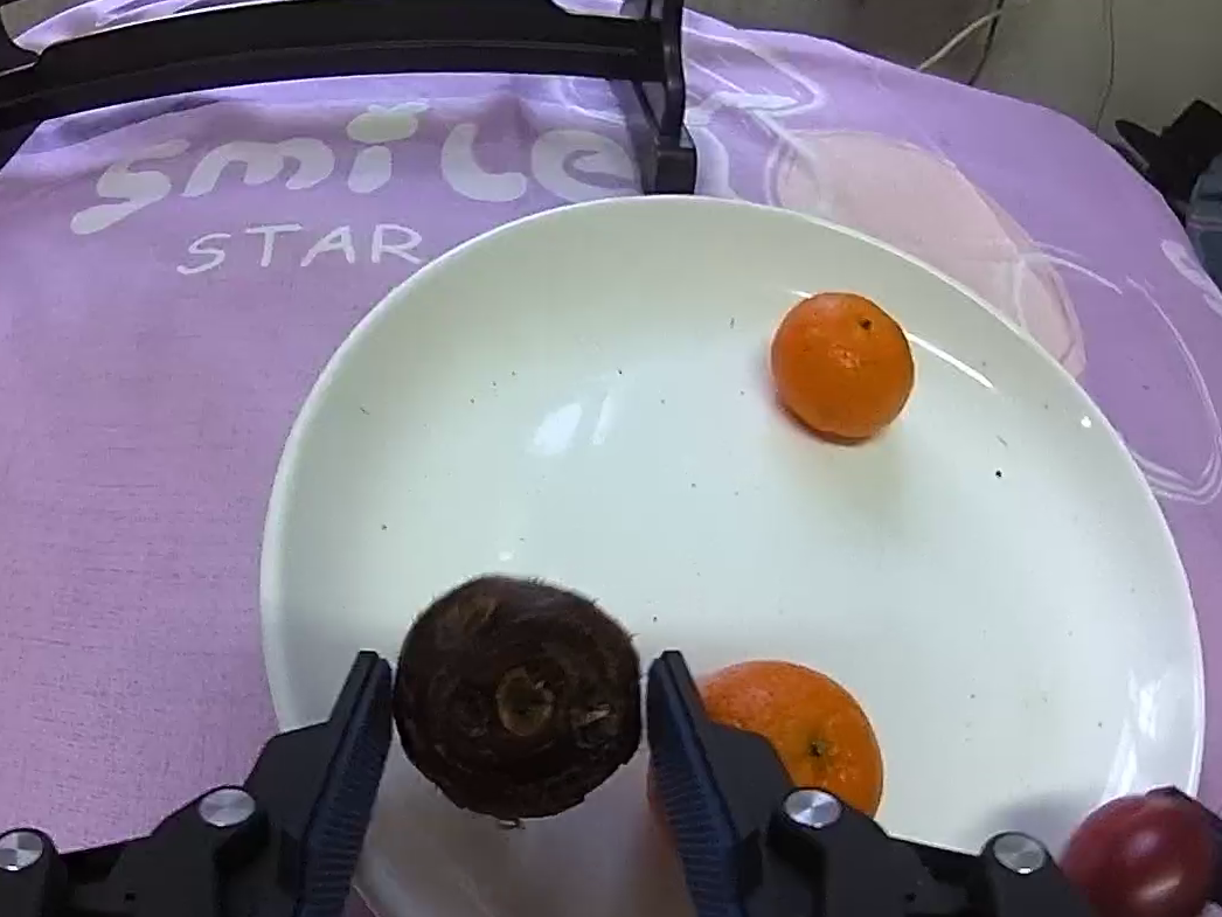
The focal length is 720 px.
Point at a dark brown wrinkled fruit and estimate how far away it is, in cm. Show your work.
Location: (518, 683)
Opposite edges: (394, 699), (638, 699)
Span in pixels = 638 - 394 = 244 px
Real span ≈ 3.8 cm
Depth = focal length × real span / span in pixels = 720 × 3.8 / 244 = 11.2 cm
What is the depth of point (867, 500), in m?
0.19
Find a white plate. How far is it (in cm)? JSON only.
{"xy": [557, 404], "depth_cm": 20.1}
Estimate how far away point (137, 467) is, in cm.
18.3
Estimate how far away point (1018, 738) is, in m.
0.15
